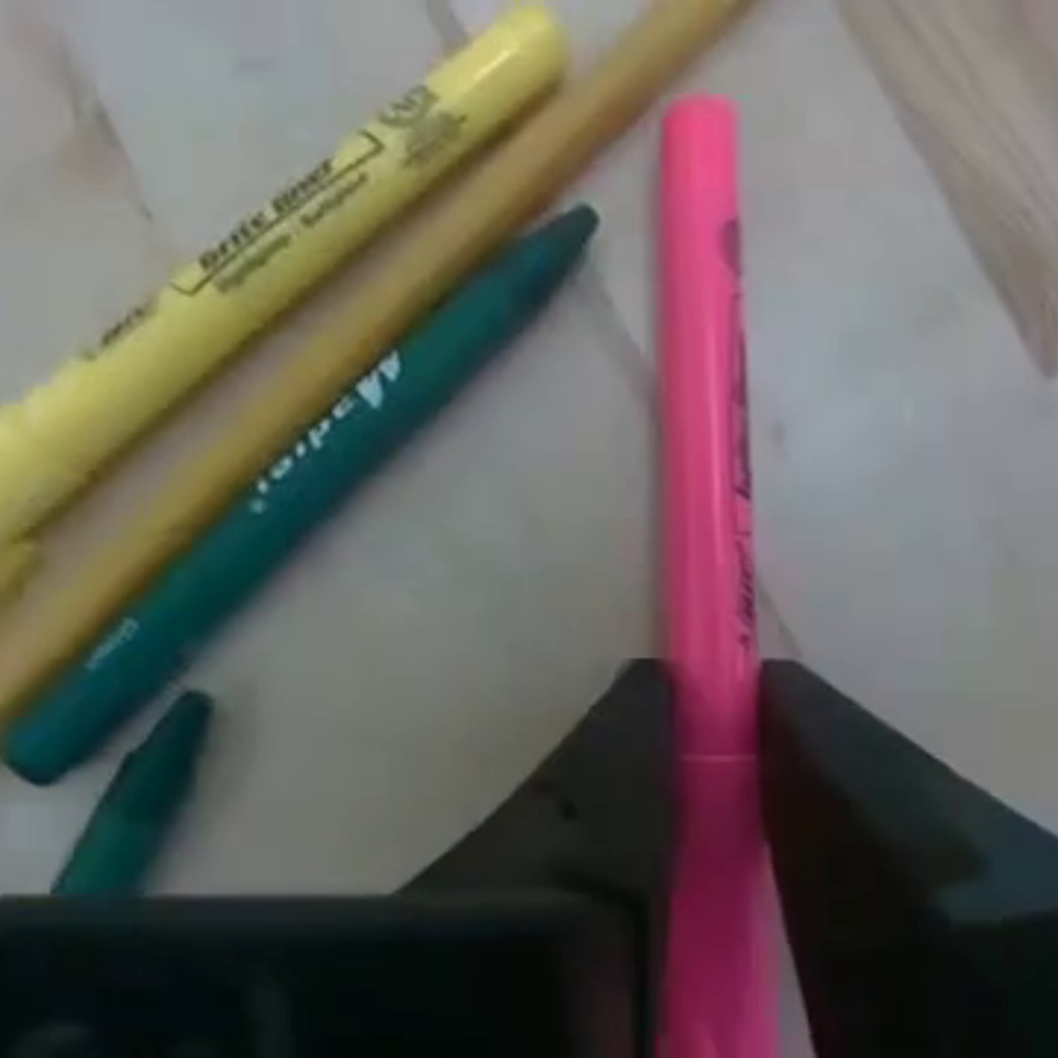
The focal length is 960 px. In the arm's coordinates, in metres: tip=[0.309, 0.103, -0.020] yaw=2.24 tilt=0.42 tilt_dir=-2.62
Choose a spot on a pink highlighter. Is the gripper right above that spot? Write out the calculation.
Pink highlighter: pixel (697, 383)
Where the gripper would land: (708, 700)
Gap right in the image ≈ -0.003 m
Gap up in the image ≈ 0.035 m
Image right, in the arm's axes = (cos(yaw), sin(yaw)) = (cos(2.24), sin(2.24)) = (-0.620, 0.784)
Image up, in the arm's axes = (-sin(yaw), cos(yaw)) = (-0.784, -0.620)
Move = gap right × image right + gap up × image up = -0.003 × (-0.620, 0.784) + 0.035 × (-0.784, -0.620) = (-0.026, -0.024) m
New position = tip + move = (0.309, 0.103) + (-0.026, -0.024) = (0.283, 0.079) m
Length of the move = √((-0.026)² + (-0.024)²) = 0.035 m
Lined up (within 0.02 m)? 0.035 ≥ 0.02, so no
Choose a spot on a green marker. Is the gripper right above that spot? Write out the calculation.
Green marker: pixel (310, 483)
Where the gripper would land: (708, 700)
Gap right in the image ≈ -0.043 m
Gap up in the image ≈ 0.024 m
Image right, in the arm's axes = (cos(yaw), sin(yaw)) = (cos(2.24), sin(2.24)) = (-0.620, 0.784)
Image up, in the arm's axes = (-sin(yaw), cos(yaw)) = (-0.784, -0.620)
Move = gap right × image right + gap up × image up = -0.043 × (-0.620, 0.784) + 0.024 × (-0.784, -0.620) = (0.008, -0.049) m
New position = tip + move = (0.309, 0.103) + (0.008, -0.049) = (0.317, 0.054) m
Length of the move = √(0.008² + (-0.049)²) = 0.050 m
Lined up (within 0.02 m)? 0.050 ≥ 0.02, so no
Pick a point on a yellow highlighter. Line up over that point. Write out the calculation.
Yellow highlighter: pixel (116, 383)
Where the gripper would land: (708, 700)
Gap right in the image ≈ -0.062 m
Gap up in the image ≈ 0.034 m
Image right, in the arm's axes = (cos(yaw), sin(yaw)) = (cos(2.24), sin(2.24)) = (-0.620, 0.784)
Image up, in the arm's axes = (-sin(yaw), cos(yaw)) = (-0.784, -0.620)
Move = gap right × image right + gap up × image up = -0.062 × (-0.620, 0.784) + 0.034 × (-0.784, -0.620) = (0.012, -0.070) m
New position = tip + move = (0.309, 0.103) + (0.012, -0.070) = (0.321, 0.033) m
Length of the move = √(0.012² + (-0.070)²) = 0.071 m
Lined up already (within 0.02 m)? 0.071 ≥ 0.02, so no
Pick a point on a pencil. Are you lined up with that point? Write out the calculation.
Pencil: pixel (351, 351)
Where the gripper would land: (708, 700)
Gap right in the image ≈ -0.039 m
Gap up in the image ≈ 0.039 m
Image right, in the arm's axes = (cos(yaw), sin(yaw)) = (cos(2.24), sin(2.24)) = (-0.620, 0.784)
Image up, in the arm's axes = (-sin(yaw), cos(yaw)) = (-0.784, -0.620)
Move = gap right × image right + gap up × image up = -0.039 × (-0.620, 0.784) + 0.039 × (-0.784, -0.620) = (-0.006, -0.055) m
New position = tip + move = (0.309, 0.103) + (-0.006, -0.055) = (0.303, 0.048) m
Length of the move = √((-0.006)² + (-0.055)²) = 0.055 m
Lined up (within 0.02 m)? 0.055 ≥ 0.02, so no
